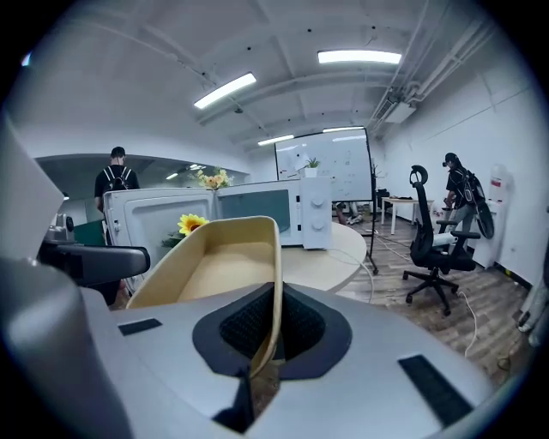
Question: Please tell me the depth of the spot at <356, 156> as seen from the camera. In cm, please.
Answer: 132.1 cm.

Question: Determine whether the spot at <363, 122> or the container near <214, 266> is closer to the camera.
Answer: The container near <214, 266>.

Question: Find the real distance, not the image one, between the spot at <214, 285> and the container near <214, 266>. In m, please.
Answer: 0.026 m.

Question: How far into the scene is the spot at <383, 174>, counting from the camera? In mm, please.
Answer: 3761 mm.

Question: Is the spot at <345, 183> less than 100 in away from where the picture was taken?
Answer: Yep.

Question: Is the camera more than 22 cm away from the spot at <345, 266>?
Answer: Yep.

